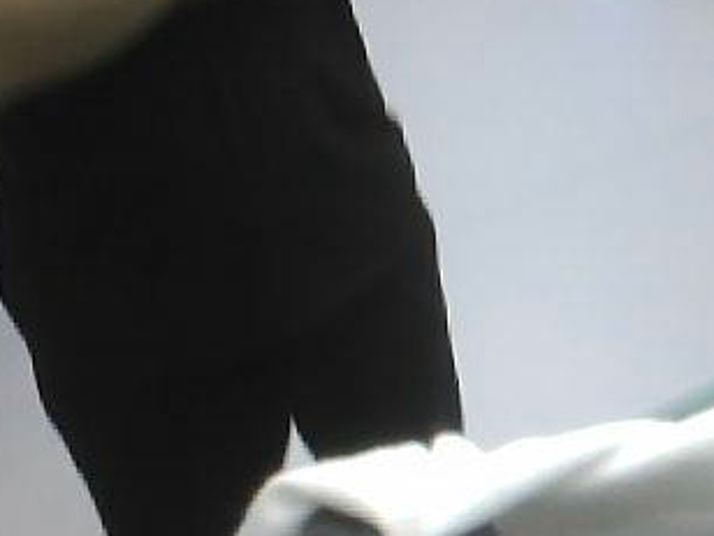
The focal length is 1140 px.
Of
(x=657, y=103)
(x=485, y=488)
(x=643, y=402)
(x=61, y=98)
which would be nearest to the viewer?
(x=485, y=488)

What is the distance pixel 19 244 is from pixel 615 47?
2.47 m

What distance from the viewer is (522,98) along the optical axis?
295.0 cm

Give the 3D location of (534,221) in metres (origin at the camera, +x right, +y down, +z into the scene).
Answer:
(0.387, -0.101, 2.484)

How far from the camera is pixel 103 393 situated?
925 mm

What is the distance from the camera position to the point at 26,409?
250.0 centimetres

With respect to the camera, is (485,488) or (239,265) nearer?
(485,488)

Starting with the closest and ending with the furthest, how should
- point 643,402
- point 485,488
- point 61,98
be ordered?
point 485,488, point 61,98, point 643,402

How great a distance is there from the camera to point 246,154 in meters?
0.85

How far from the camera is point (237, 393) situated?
0.95 metres

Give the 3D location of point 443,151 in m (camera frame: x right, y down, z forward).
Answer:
(0.214, -0.286, 2.812)

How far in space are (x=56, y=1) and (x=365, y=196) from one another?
0.32 metres

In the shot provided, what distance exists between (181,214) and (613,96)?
2.20 metres

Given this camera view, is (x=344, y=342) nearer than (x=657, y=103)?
Yes

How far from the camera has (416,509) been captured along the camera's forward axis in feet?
0.36

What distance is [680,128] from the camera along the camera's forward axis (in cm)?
267.3

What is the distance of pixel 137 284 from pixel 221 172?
0.11 m

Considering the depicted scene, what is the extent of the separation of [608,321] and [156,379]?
1.41 metres

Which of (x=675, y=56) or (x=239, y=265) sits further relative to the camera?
(x=675, y=56)

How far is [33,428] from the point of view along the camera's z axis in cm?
244.0

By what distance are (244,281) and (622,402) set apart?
124.0 cm

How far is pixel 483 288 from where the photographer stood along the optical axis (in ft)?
7.63

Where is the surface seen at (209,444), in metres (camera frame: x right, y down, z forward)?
(-0.124, 0.149, 0.970)
